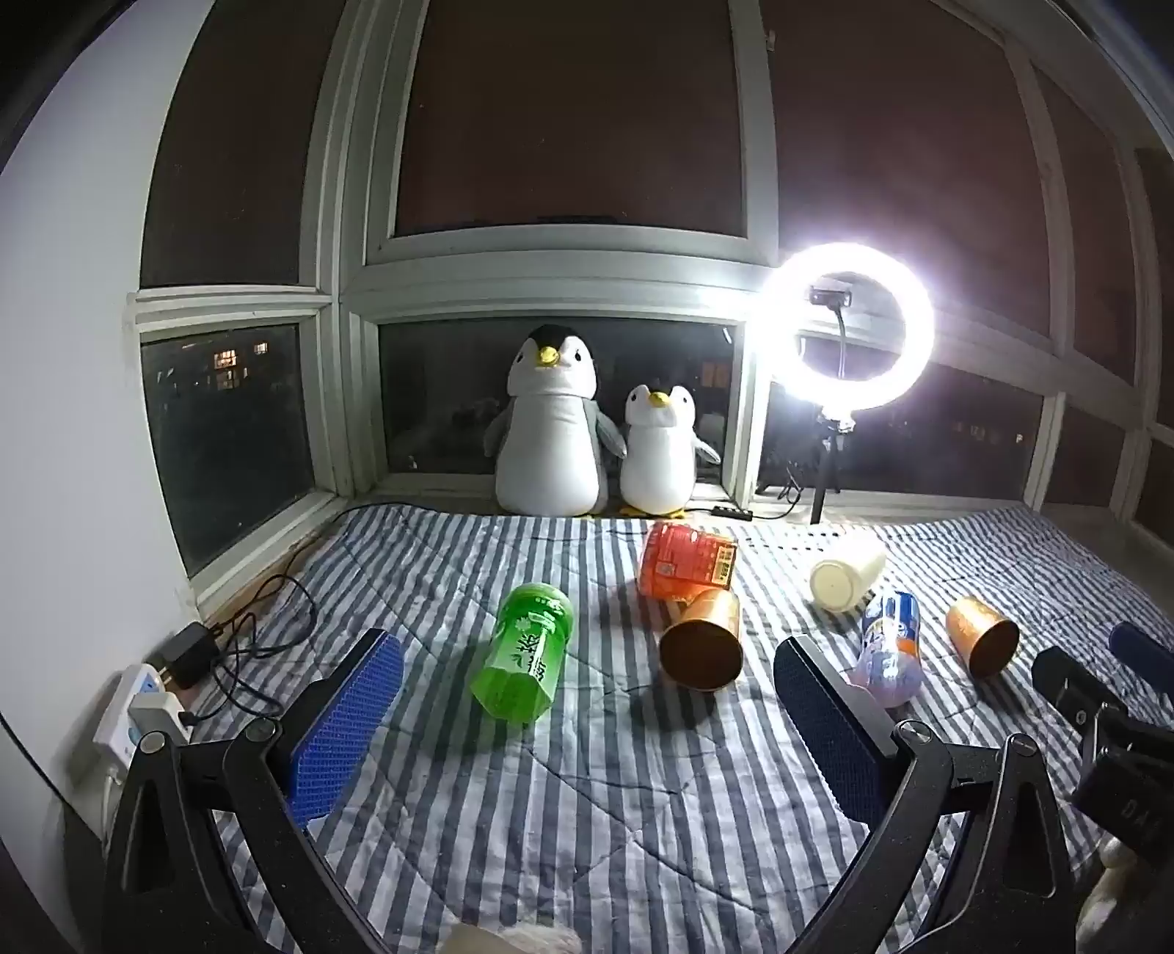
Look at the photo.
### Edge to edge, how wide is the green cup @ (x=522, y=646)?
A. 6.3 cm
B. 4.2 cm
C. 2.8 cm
A

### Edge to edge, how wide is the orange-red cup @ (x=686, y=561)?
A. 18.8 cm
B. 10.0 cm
B

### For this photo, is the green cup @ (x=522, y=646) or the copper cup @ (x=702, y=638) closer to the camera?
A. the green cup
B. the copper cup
A

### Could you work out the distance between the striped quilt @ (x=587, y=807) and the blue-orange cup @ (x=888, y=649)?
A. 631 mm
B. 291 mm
B

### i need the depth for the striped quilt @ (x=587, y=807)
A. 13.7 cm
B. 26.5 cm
B

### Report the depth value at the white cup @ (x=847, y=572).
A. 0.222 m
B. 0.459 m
B

